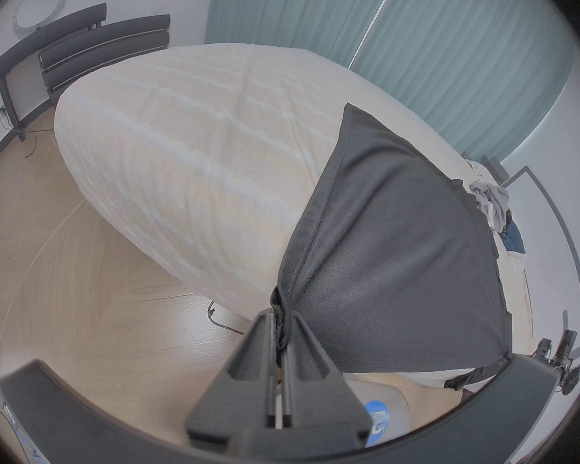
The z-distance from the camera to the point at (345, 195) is 174 mm.
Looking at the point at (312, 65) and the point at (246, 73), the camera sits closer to the point at (246, 73).
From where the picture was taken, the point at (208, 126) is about 161 mm away.
